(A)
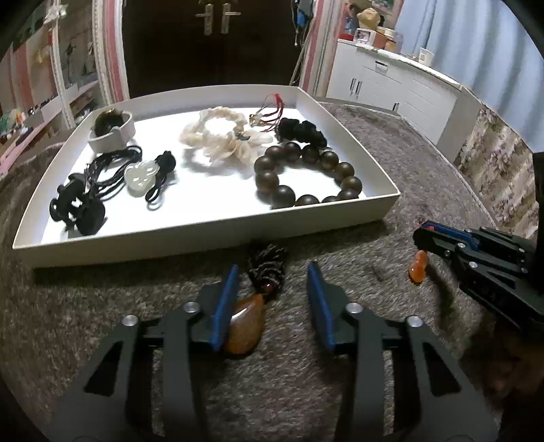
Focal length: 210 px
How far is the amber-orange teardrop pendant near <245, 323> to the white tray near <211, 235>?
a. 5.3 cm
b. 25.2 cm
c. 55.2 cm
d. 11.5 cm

a.

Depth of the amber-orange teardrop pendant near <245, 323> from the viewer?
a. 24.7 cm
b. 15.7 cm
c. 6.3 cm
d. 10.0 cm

d.

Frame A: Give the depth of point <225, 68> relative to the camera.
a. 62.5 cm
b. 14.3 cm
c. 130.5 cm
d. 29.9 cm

c.

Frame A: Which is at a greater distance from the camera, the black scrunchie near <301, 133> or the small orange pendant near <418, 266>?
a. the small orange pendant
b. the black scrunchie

b.

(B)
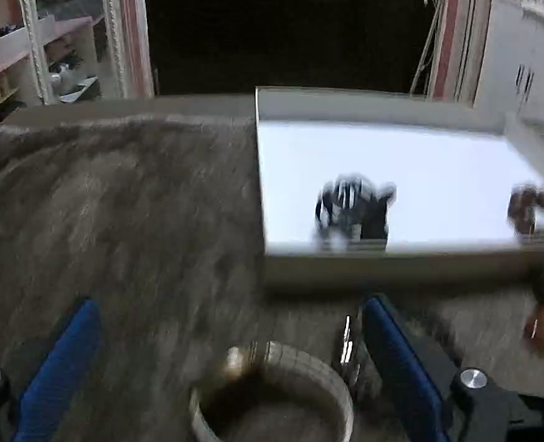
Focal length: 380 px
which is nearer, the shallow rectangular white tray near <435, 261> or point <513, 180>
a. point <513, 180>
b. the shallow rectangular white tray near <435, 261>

b.

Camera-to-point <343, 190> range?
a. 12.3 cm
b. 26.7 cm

b.

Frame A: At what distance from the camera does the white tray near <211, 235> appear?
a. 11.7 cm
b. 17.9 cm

a.

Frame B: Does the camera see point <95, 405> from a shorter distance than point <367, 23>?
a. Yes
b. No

a.

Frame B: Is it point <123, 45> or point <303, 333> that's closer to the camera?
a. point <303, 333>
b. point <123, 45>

a.

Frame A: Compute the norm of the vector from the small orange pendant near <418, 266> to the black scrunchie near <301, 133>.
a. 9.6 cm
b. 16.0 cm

b.

